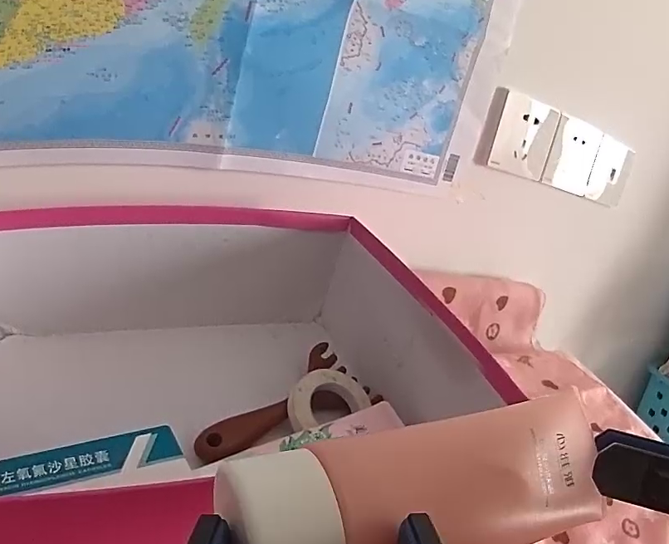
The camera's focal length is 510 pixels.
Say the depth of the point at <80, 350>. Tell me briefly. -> The point at <80, 350> is at a depth of 34.1cm.
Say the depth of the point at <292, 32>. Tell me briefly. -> The point at <292, 32> is at a depth of 36.5cm.
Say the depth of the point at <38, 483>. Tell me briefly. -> The point at <38, 483> is at a depth of 18.8cm.
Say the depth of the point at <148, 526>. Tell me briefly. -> The point at <148, 526> is at a depth of 15.2cm.
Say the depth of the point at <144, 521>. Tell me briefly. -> The point at <144, 521> is at a depth of 15.0cm.
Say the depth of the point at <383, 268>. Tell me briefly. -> The point at <383, 268> is at a depth of 37.5cm.
